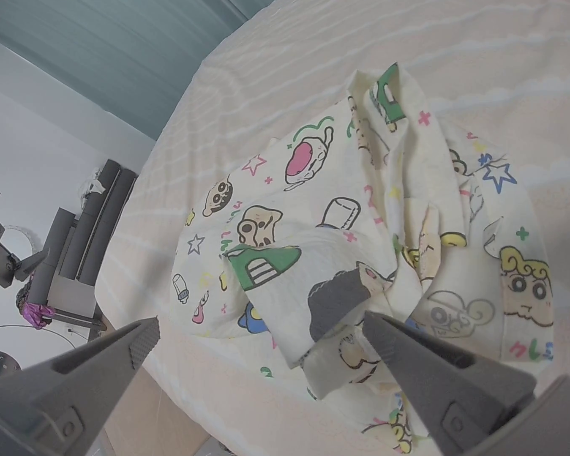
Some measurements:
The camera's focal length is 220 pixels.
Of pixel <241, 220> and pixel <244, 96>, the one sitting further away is pixel <244, 96>.
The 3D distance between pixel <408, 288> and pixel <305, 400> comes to 4 in.
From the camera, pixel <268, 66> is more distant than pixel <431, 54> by 9 in.
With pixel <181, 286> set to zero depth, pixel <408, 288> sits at -5 in.
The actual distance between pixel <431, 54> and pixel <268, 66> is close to 13 in.
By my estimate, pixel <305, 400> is 5 in from the camera.
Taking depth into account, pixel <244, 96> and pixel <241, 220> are 14 in apart.
